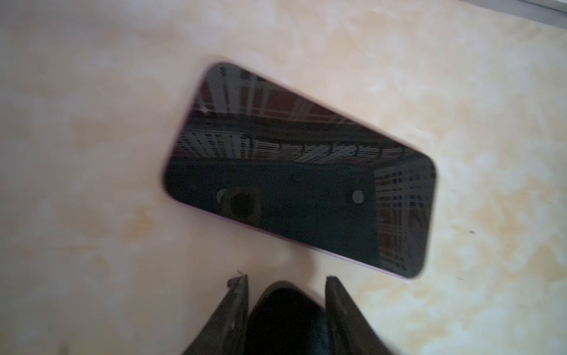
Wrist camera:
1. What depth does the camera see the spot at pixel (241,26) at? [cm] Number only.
11.8
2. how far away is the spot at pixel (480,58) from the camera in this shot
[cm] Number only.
16.0
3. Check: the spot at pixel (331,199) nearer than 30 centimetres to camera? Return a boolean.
True
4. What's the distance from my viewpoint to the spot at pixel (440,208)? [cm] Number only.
13.1
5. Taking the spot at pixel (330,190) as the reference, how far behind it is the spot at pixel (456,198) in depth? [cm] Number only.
2.7
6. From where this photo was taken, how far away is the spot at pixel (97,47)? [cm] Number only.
9.9
